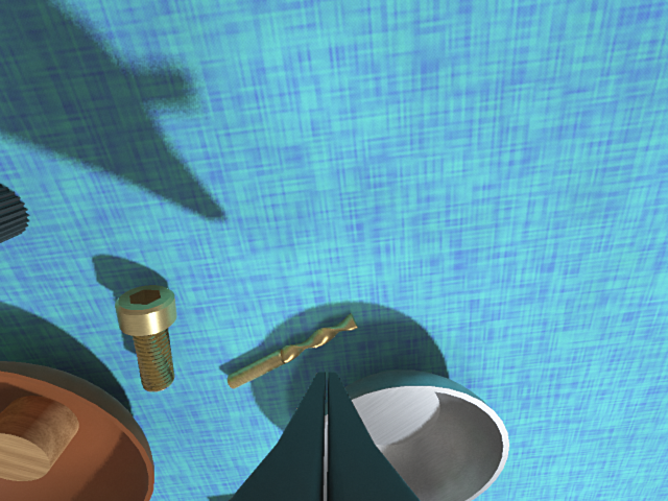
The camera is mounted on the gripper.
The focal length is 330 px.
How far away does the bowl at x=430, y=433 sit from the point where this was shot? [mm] About 213 millimetres.
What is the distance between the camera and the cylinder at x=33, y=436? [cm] About 17.4 centimetres.
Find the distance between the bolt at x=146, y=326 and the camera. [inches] About 5.9 inches.
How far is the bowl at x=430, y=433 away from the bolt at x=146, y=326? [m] About 0.180 metres.
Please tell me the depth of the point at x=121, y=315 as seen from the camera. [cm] About 14.7 centimetres.
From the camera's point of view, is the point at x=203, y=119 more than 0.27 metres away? No.
